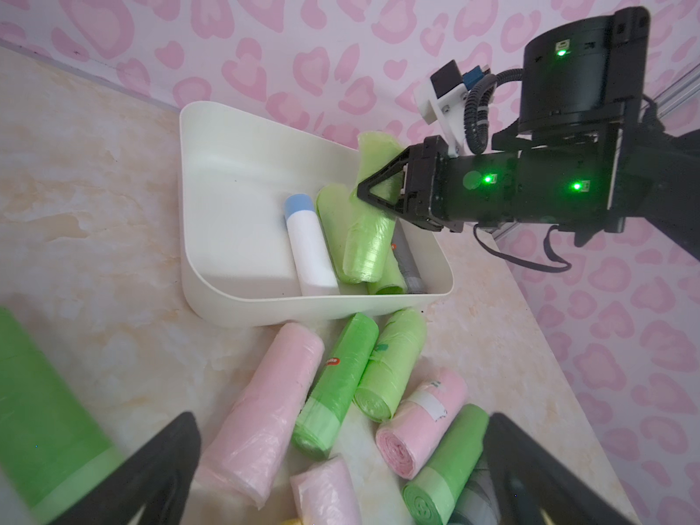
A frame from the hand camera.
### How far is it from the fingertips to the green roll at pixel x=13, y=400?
21.4cm.

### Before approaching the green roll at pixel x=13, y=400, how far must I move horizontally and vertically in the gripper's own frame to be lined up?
Left by 19.6cm / down by 6.1cm.

